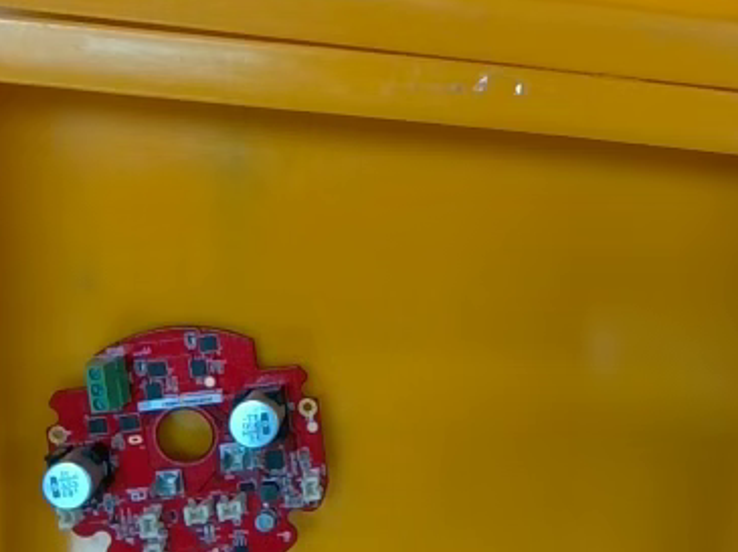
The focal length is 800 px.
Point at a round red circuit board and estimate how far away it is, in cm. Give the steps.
Pixel: (185, 455)
Edge pixels: (51, 463), (322, 448)
Span in pixels = sqrt((322 - 51)^2 + (463 - 448)^2) = 271 px
Actual span: about 8.5 cm
Depth = focal length * actual span / span in pixels = 800 * 8.5 / 271 = 25.1 cm
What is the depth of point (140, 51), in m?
0.181
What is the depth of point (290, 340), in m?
0.269
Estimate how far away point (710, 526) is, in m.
0.303
